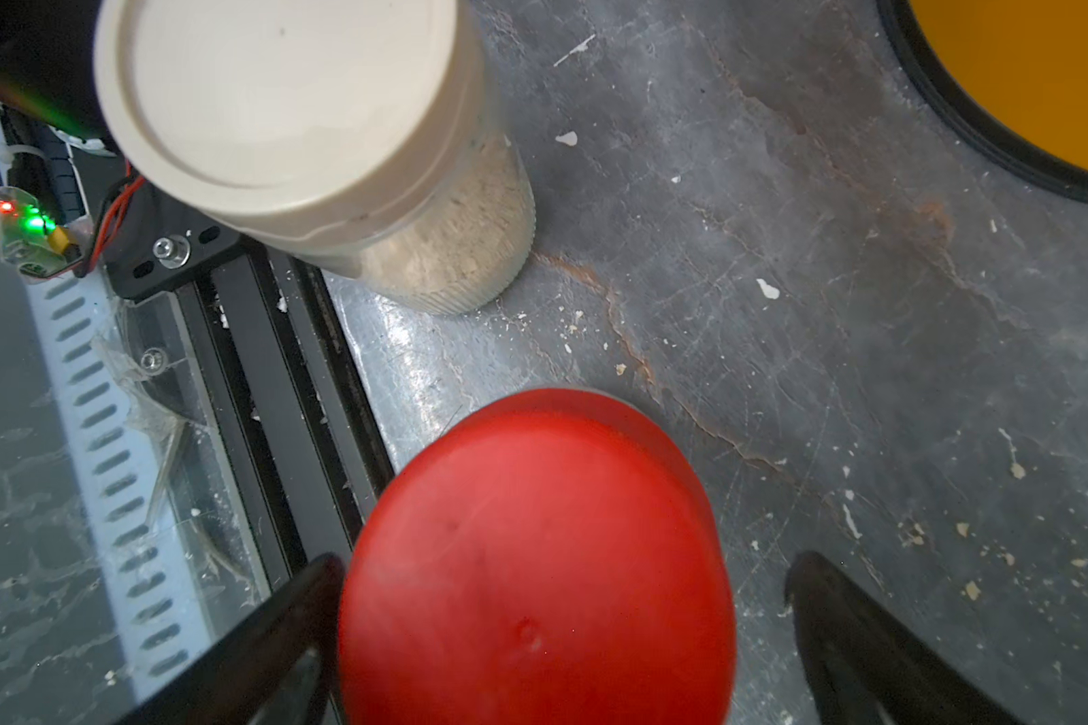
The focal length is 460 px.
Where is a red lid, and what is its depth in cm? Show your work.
Position in the image: (537, 601)
Edges: (354, 557), (720, 557)
Apparent size = 720 - 354 = 366 px
Real size: about 5.9 cm
Distance = focal length * real size / apparent size = 460 * 5.9 / 366 = 7.4 cm
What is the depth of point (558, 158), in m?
0.224
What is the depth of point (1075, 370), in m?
0.196
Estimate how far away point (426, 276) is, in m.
0.148
